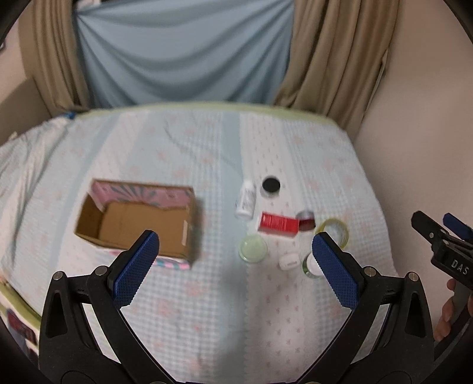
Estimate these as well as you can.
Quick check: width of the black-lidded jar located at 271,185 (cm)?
About 5.7 centimeters.
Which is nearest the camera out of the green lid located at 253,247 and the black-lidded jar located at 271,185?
The green lid, by the look of it.
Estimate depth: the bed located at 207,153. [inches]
I'd estimate 25.3 inches.
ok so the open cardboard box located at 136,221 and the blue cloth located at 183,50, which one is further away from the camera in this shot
It's the blue cloth.
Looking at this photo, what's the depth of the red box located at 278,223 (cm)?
About 45.4 centimeters.
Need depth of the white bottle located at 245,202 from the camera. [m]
The camera is 0.491 meters from the white bottle located at 245,202.
